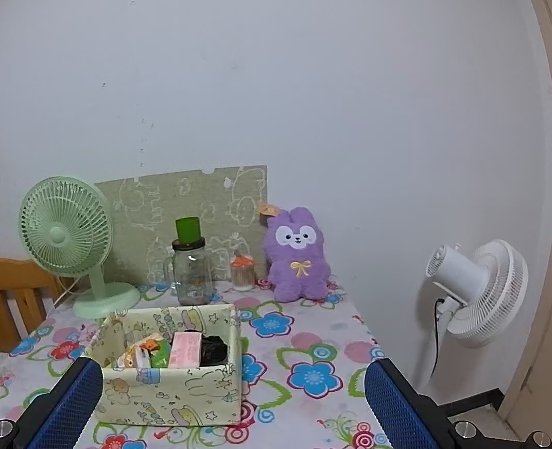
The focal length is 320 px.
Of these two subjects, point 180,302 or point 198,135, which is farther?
point 198,135

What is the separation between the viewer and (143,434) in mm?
300

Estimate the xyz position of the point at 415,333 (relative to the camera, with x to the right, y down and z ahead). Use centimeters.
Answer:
(45.4, 32.5, 90.0)

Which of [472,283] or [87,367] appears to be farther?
[472,283]

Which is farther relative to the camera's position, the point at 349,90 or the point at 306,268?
the point at 349,90

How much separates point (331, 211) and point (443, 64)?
563 mm

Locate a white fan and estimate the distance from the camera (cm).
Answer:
(478, 291), 65.6 cm

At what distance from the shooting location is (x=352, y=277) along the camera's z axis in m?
0.835

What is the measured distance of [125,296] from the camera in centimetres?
66.4

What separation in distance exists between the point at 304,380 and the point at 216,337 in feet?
0.465

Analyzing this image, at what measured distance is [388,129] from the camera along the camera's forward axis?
30.10 inches

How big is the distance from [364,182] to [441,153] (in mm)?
260

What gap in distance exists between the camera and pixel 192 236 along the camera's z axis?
63.6 cm

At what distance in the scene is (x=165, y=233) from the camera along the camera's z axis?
0.761 metres

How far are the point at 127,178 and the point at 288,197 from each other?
40.0 centimetres

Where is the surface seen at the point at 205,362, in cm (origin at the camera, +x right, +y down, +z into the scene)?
(-8.9, 17.8, 37.6)

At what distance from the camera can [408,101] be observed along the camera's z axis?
0.754m

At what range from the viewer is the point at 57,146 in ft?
2.216
